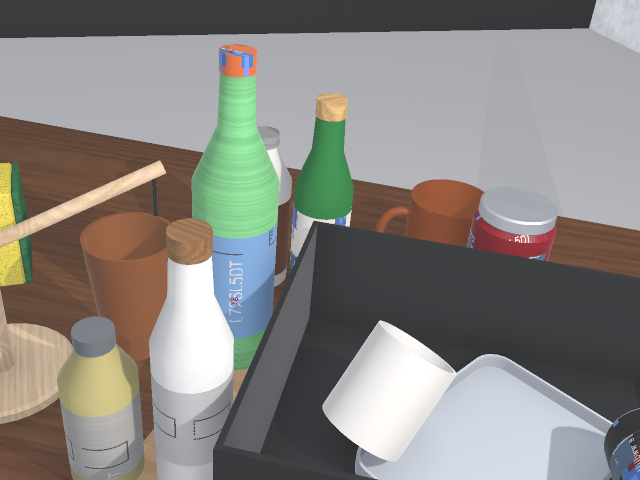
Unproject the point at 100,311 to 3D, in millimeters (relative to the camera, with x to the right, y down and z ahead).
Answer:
(-186, 61, 616)

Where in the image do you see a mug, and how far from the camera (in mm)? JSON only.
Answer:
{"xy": [387, 392], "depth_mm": 564}

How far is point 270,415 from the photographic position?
2.070 feet

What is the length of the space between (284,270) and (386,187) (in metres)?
0.281

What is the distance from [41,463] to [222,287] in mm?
205

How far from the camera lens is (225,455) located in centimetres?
46.2

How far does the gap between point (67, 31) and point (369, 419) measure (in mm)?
3537

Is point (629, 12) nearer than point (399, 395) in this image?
No

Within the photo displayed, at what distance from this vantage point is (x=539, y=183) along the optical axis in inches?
104.57

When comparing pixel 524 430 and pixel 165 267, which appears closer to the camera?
pixel 165 267

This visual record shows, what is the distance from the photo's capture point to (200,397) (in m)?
0.512

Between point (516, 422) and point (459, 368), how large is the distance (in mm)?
82

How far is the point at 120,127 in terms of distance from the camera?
2786 millimetres

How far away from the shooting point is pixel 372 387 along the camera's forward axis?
0.569 meters

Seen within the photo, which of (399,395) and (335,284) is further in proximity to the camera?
(335,284)

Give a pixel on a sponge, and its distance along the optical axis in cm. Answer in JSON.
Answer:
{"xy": [9, 216], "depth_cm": 63.6}

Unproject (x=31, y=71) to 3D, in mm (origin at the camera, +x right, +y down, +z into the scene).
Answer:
(-1276, -745, 3210)

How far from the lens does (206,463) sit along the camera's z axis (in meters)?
0.550

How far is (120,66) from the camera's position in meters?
3.350
